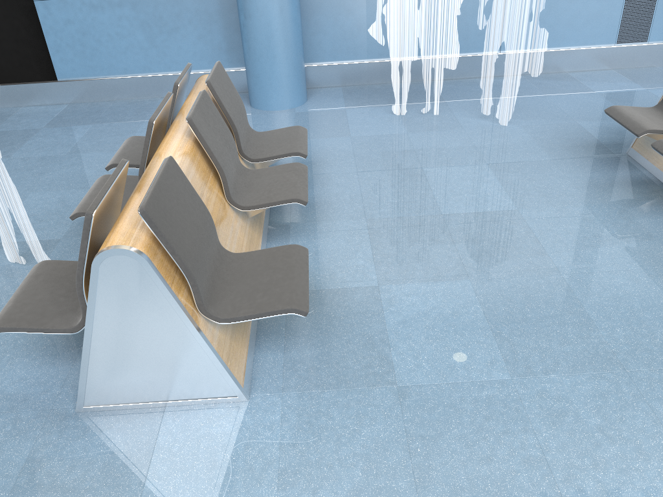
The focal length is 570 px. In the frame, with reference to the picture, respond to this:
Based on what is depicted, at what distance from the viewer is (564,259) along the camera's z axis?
320 centimetres

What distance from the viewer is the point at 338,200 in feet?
13.0

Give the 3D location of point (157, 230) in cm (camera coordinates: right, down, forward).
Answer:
(-63, -7, 207)

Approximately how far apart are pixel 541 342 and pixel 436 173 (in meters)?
1.89

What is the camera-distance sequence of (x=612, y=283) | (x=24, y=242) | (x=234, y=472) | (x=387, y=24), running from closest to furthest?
(x=234, y=472), (x=612, y=283), (x=24, y=242), (x=387, y=24)

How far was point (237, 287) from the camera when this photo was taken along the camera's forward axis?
2.48 metres

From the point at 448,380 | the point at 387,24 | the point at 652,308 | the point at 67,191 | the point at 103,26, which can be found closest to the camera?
the point at 448,380

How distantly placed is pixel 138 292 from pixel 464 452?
1.35 m

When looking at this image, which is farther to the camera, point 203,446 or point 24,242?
point 24,242

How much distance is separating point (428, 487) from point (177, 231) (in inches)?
51.9

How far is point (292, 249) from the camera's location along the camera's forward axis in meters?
2.66

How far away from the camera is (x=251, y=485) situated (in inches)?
81.8

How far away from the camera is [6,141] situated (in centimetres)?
531

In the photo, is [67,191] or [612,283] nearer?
[612,283]

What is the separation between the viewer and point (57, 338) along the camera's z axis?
112 inches

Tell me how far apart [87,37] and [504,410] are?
558 cm

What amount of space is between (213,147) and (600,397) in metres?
2.16

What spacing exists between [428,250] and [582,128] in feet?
7.82

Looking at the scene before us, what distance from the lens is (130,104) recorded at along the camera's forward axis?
608 centimetres

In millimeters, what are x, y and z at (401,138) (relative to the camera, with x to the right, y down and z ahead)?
(594, -928, 4857)

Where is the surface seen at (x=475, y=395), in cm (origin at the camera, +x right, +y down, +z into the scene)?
(60, 61, 239)

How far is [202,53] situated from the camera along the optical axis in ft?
19.8

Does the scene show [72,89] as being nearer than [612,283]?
No
